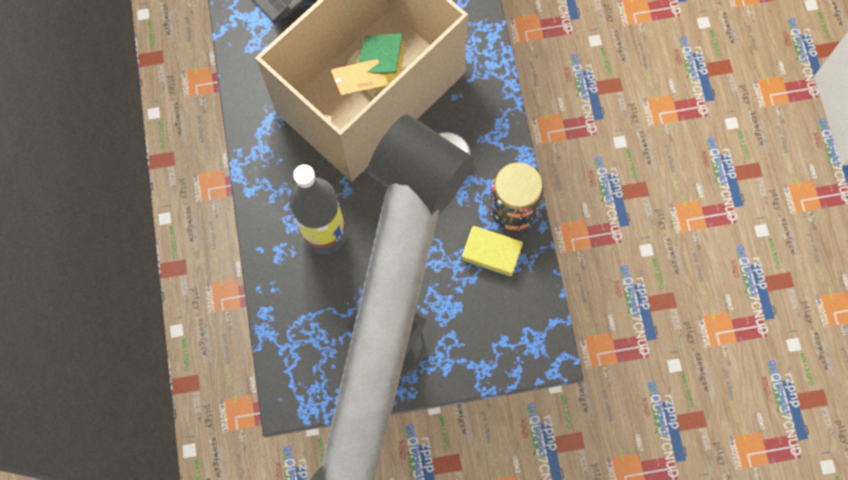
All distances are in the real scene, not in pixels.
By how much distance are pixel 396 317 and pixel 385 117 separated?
671 mm

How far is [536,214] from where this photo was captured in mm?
1870

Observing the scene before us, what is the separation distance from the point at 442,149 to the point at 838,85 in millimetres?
1964

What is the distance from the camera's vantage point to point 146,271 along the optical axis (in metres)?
2.703

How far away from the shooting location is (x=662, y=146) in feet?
9.609

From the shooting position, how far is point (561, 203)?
2886mm

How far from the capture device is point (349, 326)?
1.651m

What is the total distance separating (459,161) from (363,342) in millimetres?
236

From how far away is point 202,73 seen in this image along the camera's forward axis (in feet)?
9.907

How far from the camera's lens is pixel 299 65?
1.904 m

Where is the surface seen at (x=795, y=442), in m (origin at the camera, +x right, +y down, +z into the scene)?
(0.936, 0.510, 2.687)

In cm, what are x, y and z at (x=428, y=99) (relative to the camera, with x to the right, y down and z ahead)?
(0.8, -25.5, 194.0)

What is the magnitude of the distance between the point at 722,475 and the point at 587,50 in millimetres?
1212

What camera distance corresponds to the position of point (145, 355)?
2546 millimetres

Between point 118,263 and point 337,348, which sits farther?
point 118,263

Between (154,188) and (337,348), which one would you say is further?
(154,188)

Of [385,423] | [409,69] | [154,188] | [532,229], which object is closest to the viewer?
[385,423]
